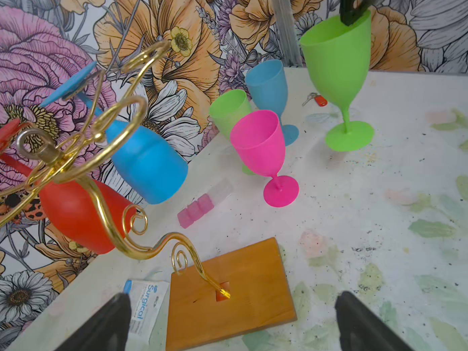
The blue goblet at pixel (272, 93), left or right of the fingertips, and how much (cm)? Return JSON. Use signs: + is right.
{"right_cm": 7.5}
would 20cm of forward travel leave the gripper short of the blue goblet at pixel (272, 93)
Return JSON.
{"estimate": true}
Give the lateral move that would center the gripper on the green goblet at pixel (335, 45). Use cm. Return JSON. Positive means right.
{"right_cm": 12.0}
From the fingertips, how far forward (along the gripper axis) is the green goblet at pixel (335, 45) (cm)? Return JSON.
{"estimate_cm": 24.8}
